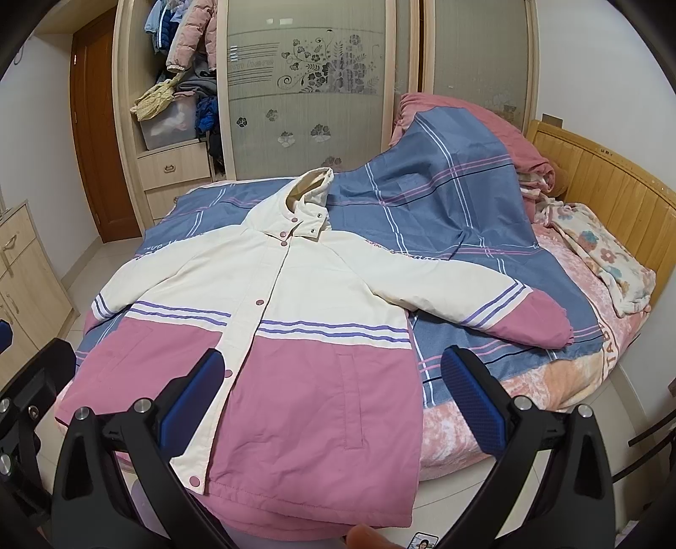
What's the distance from my viewpoint to the point at (x=415, y=285), in m?

0.461m

What's the distance from my viewpoint to the point at (x=497, y=372), in m?

0.355m

What's the distance from my viewpoint to the point at (x=204, y=339), in m?

0.368m

